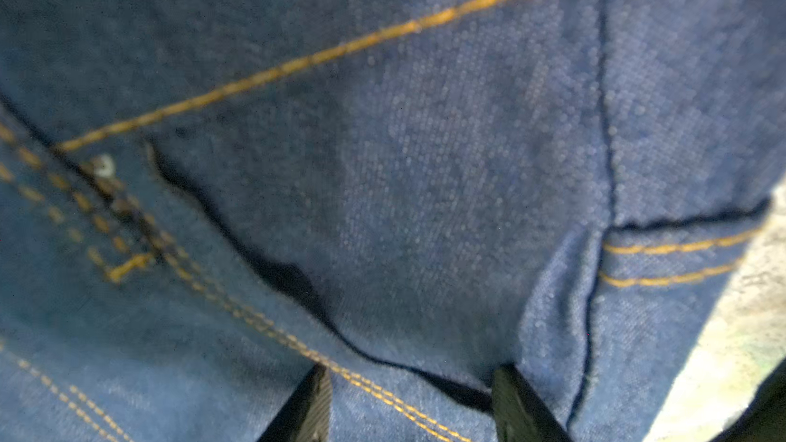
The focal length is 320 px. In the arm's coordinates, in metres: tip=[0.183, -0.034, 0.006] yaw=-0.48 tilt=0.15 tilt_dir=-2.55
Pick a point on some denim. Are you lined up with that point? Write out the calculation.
Denim: pixel (490, 194)
Where the gripper would land: (405, 381)
Offset right in the picture ≈ 0.017 m
Offset up in the picture ≈ 0.060 m
Picture right, in the arm's axes = (cos(yaw), sin(yaw)) = (cos(-0.48), sin(-0.48)) = (0.887, -0.462)
Picture up, in the arm's axes = (-sin(yaw), cos(yaw)) = (0.462, 0.887)
Move = offset right · picture right + offset up · picture up = 0.017 · (0.887, -0.462) + 0.060 · (0.462, 0.887) = (0.043, 0.045) m
Target = tip + move = (0.183, -0.034) + (0.043, 0.045) = (0.226, 0.011) m
Length of the move = √(0.043² + 0.045²) = 0.062 m
Lined up (within 0.02 m)? 0.062 ≥ 0.02, so no
